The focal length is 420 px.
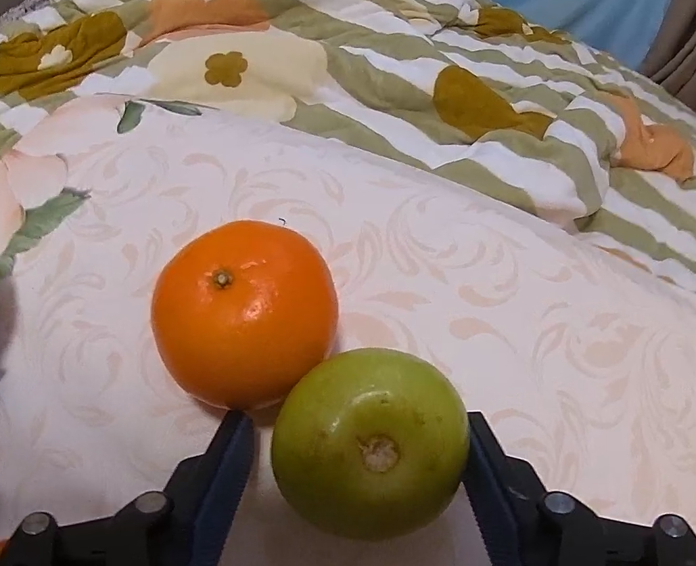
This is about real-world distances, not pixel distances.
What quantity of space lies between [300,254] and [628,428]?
0.146m

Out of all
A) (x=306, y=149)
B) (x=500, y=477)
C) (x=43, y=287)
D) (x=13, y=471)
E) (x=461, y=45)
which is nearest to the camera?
(x=500, y=477)

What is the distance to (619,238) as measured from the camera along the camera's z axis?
0.450 meters

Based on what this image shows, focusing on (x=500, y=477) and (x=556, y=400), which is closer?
(x=500, y=477)

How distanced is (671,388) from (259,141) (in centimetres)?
23.9

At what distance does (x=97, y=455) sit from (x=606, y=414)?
7.64 inches

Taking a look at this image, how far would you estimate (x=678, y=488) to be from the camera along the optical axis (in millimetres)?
119

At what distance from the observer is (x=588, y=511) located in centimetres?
6.4

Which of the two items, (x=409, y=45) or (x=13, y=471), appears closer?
(x=13, y=471)

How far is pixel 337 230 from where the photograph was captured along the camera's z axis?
17.6 centimetres

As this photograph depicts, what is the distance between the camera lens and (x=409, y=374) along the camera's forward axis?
9.7cm

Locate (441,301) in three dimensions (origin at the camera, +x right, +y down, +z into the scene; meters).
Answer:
(0.037, 0.007, 0.160)

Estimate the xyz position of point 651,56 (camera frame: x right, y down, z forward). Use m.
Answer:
(0.906, -0.712, 0.864)

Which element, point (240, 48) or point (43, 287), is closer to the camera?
point (43, 287)

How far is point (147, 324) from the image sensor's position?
0.479 ft

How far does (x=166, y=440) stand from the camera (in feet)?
0.404

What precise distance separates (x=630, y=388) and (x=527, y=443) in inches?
2.37

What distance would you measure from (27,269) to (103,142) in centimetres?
9.0

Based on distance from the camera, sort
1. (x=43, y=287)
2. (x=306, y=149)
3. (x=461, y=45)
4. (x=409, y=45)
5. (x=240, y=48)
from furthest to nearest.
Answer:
(x=461, y=45) → (x=409, y=45) → (x=240, y=48) → (x=306, y=149) → (x=43, y=287)

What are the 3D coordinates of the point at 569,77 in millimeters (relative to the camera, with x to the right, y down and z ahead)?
(419, -403, 644)

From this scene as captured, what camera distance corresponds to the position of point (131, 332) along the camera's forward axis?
0.143 metres

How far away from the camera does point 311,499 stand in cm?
8.9

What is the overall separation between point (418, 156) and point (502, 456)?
44.3 cm
